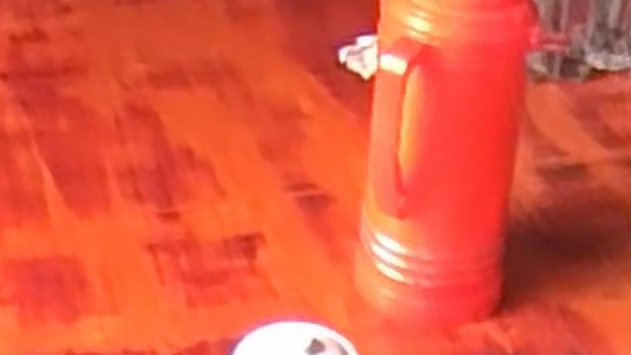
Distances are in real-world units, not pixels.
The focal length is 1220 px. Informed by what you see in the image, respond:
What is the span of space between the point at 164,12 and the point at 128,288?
607 mm

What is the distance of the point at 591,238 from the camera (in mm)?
1246

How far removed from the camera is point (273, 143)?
54.76 inches

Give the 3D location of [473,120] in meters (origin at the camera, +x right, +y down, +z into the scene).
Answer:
(0.129, -0.047, 1.019)

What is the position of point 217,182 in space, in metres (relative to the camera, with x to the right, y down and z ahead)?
(-0.105, 0.005, 1.302)

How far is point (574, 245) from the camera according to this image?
49.03 inches

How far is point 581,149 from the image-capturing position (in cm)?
138.7

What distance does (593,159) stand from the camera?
4.509ft

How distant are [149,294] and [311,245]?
0.183 meters

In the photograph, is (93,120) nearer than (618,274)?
No

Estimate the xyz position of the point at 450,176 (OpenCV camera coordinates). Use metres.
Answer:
(0.114, -0.001, 1.052)

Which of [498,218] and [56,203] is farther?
[56,203]

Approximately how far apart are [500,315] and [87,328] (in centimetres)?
37.7

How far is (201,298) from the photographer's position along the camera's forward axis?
3.739 ft

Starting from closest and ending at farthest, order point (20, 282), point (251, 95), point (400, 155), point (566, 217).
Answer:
1. point (400, 155)
2. point (20, 282)
3. point (566, 217)
4. point (251, 95)

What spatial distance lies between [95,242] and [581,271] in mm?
478

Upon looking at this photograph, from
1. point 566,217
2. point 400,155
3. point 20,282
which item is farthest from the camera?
point 566,217

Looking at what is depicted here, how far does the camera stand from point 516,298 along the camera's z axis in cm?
117.4

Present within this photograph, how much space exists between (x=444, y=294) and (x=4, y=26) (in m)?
0.800

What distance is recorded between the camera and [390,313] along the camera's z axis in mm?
1127

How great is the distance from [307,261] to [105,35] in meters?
0.555

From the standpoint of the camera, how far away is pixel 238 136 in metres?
1.414

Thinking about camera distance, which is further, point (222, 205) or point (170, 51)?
point (170, 51)
